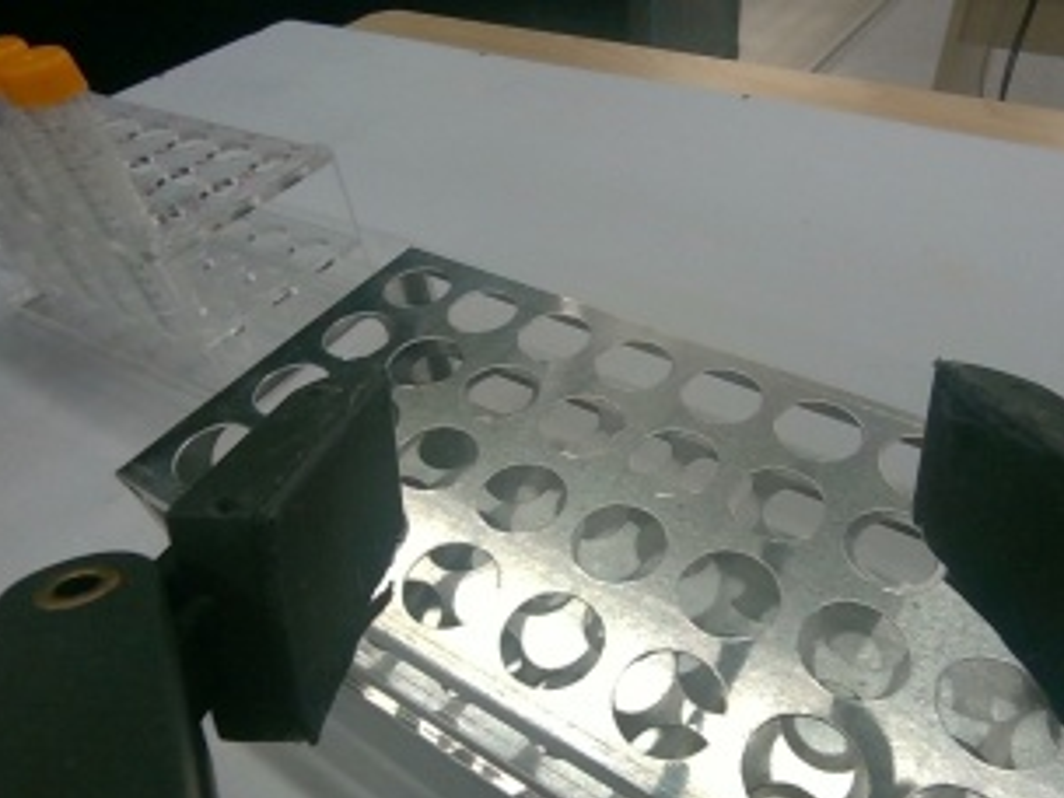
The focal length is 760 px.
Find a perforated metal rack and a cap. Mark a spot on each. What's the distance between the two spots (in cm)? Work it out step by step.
Perforated metal rack: at (673, 638), depth ≈ 13.3 cm
Cap: at (40, 75), depth ≈ 22.4 cm
Gap across the image ≈ 22.9 cm
Depth gap = 22.4 - 13.3 = 9.1 cm
Distance = √(gap across the image² + depth gap²) = √(22.9² + 9.1²) = 24.6 cm
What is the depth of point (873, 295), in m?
0.316
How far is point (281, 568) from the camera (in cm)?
7.1
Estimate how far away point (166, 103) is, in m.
0.505
